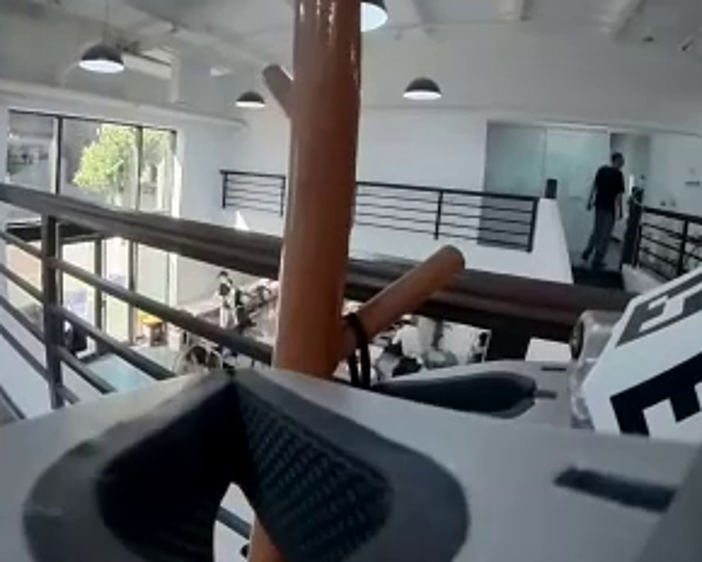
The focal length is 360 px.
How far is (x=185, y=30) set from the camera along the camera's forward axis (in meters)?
3.796

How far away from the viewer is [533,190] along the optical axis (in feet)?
17.942

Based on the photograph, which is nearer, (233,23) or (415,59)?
(233,23)

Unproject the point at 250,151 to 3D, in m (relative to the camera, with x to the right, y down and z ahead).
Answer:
(-1.787, -2.392, 6.313)

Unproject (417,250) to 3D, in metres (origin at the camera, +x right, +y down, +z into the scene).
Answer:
(1.056, -0.461, 6.039)

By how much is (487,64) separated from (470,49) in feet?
1.057

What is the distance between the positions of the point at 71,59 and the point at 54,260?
420.3cm

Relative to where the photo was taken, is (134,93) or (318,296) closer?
(318,296)

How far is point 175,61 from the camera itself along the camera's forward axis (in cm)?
384.8

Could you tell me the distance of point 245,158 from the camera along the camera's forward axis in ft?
20.965

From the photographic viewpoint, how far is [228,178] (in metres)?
6.580

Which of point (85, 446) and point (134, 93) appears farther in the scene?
point (134, 93)

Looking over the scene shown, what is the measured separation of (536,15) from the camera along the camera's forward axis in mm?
4357

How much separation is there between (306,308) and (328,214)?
0.151 ft

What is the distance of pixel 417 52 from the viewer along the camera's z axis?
5000 mm

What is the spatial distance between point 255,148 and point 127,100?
2650mm

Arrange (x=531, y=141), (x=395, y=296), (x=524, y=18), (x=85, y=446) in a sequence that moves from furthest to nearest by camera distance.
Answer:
(x=531, y=141), (x=524, y=18), (x=395, y=296), (x=85, y=446)

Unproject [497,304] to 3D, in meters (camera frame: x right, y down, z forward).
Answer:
(0.212, 0.037, 0.560)

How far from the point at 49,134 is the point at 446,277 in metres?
5.675

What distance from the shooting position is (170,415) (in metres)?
0.080

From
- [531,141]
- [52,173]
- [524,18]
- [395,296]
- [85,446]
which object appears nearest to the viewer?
[85,446]

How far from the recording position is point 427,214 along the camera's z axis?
5.887 metres

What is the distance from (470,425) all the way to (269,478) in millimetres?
52
